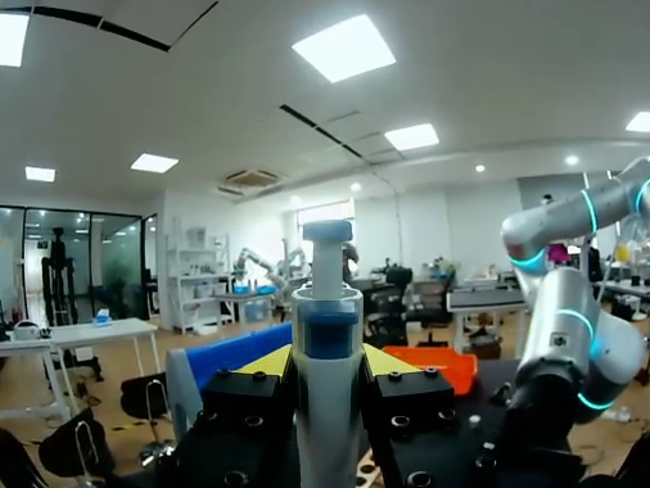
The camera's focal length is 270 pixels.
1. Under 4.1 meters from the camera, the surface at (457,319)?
Yes
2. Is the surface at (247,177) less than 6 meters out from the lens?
Yes
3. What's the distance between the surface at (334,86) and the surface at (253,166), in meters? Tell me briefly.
Roughly 2.13 meters in a straight line.
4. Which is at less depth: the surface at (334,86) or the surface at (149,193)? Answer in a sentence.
The surface at (334,86) is closer to the camera.
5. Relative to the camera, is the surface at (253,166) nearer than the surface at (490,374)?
No
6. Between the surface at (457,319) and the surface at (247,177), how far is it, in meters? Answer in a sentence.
I get 3.80 meters.
